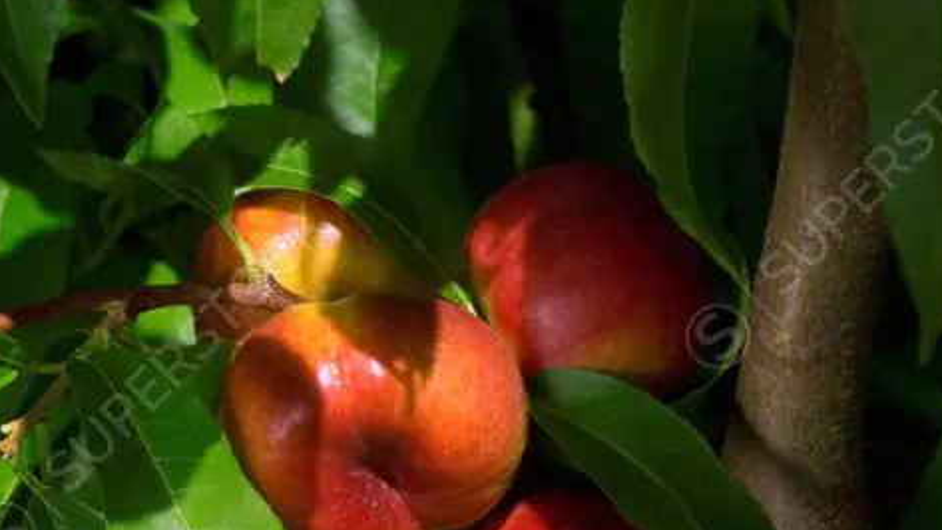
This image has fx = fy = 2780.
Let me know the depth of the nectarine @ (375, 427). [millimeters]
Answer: 591 mm
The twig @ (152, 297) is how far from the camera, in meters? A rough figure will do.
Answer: 0.62 m
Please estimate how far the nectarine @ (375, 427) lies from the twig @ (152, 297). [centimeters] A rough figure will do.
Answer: 7 cm
